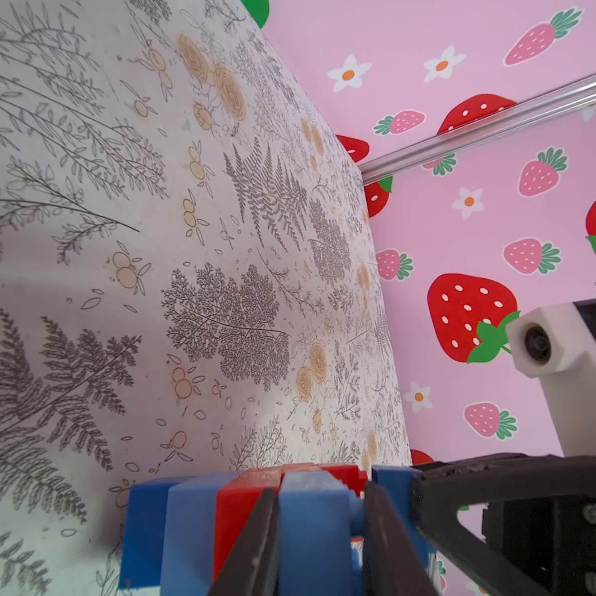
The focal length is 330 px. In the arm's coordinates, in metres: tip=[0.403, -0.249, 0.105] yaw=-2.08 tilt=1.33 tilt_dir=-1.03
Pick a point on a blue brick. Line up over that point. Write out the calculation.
Blue brick: at (185, 572)
Where the gripper would land: (191, 503)
Gap right in the image ≈ 0.004 m
Gap up in the image ≈ -0.020 m
Image right, in the arm's axes = (cos(yaw), sin(yaw)) = (cos(-2.08), sin(-2.08)) = (-0.487, -0.873)
Image up, in the arm's axes = (-sin(yaw), cos(yaw)) = (0.873, -0.487)
Move = gap right * image right + gap up * image up = 0.004 * (-0.487, -0.873) + (-0.020) * (0.873, -0.487) = (-0.019, 0.006) m
New position = tip + move = (0.403, -0.249) + (-0.019, 0.006) = (0.384, -0.243) m
Distance to move = sqrt((-0.019)^2 + 0.006^2) = 0.01992 m
Already lined up (within 0.02 m)? 0.01992 < 0.02, so yes
